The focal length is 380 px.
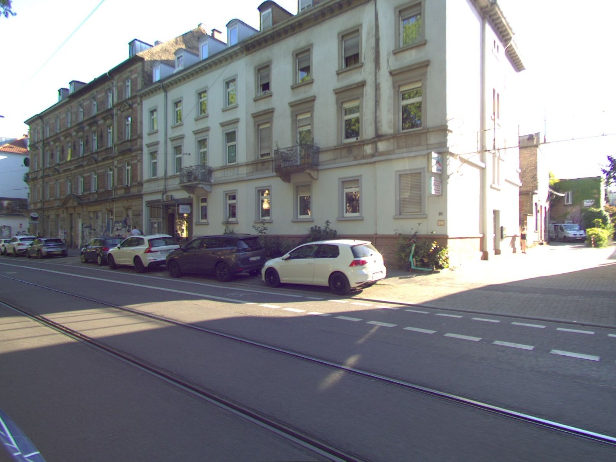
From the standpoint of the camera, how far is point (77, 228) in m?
38.8

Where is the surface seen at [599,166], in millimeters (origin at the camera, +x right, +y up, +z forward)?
(8403, 1797, 11128)

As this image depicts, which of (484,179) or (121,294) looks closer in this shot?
(121,294)

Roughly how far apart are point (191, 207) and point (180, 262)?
1164 centimetres

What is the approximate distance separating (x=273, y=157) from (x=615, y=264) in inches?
647

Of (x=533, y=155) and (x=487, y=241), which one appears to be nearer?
(x=487, y=241)

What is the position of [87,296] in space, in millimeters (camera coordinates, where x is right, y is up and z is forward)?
(-5447, -1567, 9484)

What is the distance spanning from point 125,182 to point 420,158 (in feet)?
84.4

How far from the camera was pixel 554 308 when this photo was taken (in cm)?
815

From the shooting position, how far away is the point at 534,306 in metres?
8.39

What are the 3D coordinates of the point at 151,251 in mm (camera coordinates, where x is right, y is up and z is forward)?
(-6822, -868, 16699)

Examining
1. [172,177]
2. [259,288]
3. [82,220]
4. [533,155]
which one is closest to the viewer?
[259,288]

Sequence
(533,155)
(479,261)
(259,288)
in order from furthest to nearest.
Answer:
(533,155) > (479,261) > (259,288)

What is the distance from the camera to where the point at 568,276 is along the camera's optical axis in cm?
1270

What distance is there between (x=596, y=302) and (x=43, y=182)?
5240 centimetres

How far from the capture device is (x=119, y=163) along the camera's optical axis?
32397mm

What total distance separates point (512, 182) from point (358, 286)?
18252mm

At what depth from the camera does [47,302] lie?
28.5ft

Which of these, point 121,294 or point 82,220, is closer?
point 121,294

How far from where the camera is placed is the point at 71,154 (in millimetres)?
39232

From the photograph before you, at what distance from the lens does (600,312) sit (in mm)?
7597

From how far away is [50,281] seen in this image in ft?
42.7

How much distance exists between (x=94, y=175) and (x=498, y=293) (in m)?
37.3
